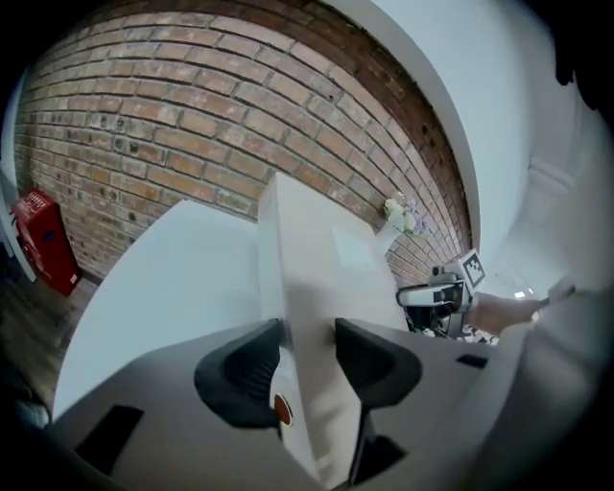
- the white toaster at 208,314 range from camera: not in view
